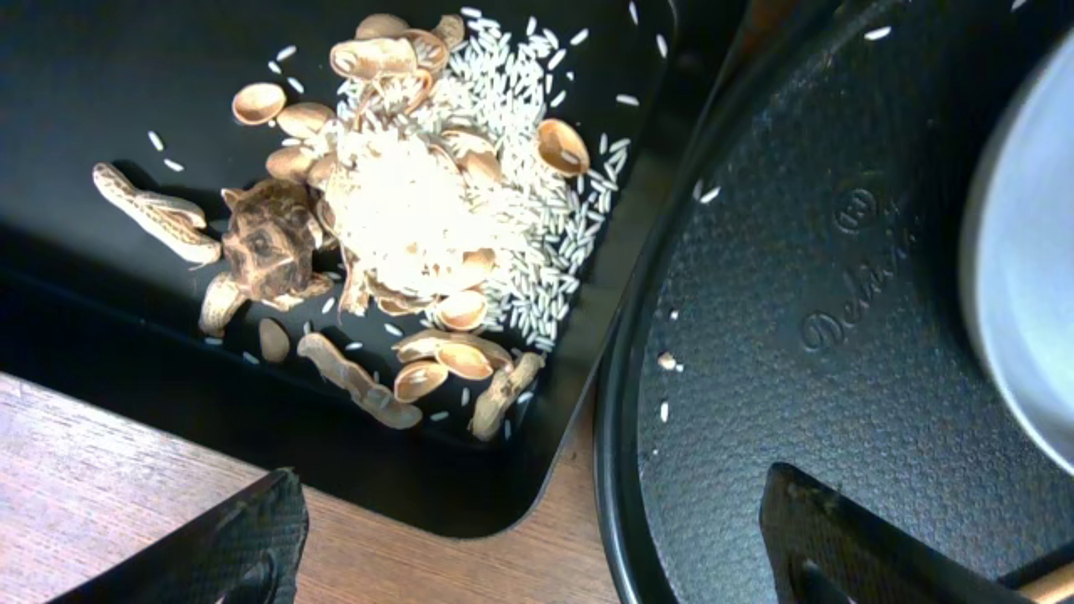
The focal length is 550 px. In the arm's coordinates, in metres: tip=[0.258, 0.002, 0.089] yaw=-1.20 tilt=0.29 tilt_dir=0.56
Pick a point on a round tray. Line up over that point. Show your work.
Round tray: at (806, 336)
Spot straight below the gripper: (549, 353)
Gap right in the image: about 0.089 m
Gap up in the image: about 0.008 m
Image right, in the arm's axes = (cos(yaw), sin(yaw)) = (cos(-1.20), sin(-1.20)) = (0.362, -0.932)
Image up, in the arm's axes = (-sin(yaw), cos(yaw)) = (0.932, 0.362)
Move = gap right * image right + gap up * image up = 0.089 * (0.362, -0.932) + 0.008 * (0.932, 0.362) = (0.040, -0.080) m
Target = tip + move = (0.258, 0.002) + (0.040, -0.080) = (0.298, -0.078) m
Distance to move = sqrt(0.040^2 + (-0.080)^2) = 0.089 m
Already lined up (within 0.02 m)? 0.089 >= 0.02, so no
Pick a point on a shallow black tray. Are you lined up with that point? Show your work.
Shallow black tray: at (136, 67)
Spot straight below the gripper: (549, 353)
Gap right in the image: about -0.140 m
Gap up in the image: about 0.095 m
Image right, in the arm's axes = (cos(yaw), sin(yaw)) = (cos(-1.20), sin(-1.20)) = (0.362, -0.932)
Image up, in the arm's axes = (-sin(yaw), cos(yaw)) = (0.932, 0.362)
Move = gap right * image right + gap up * image up = -0.140 * (0.362, -0.932) + 0.095 * (0.932, 0.362) = (0.038, 0.165) m
Target = tip + move = (0.258, 0.002) + (0.038, 0.165) = (0.296, 0.167) m
Distance to move = sqrt(0.038^2 + 0.165^2) = 0.169 m
Lined up (within 0.02 m)? 0.169 >= 0.02, so no
